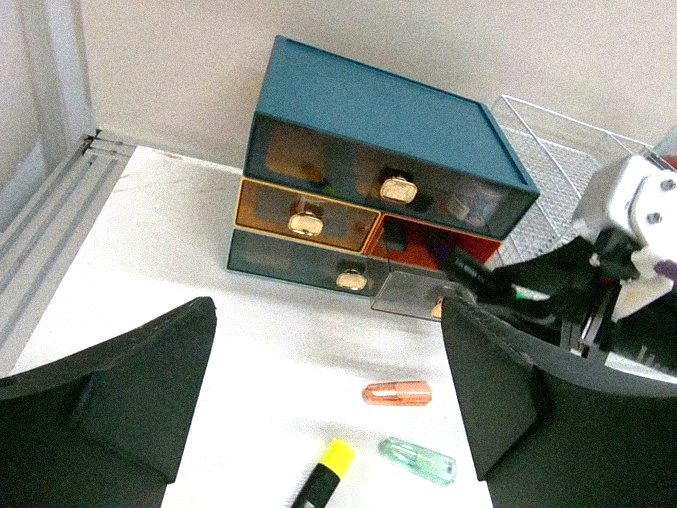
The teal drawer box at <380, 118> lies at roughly 47.6 cm from the camera.
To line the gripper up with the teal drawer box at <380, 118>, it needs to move 5.3 cm to the right.
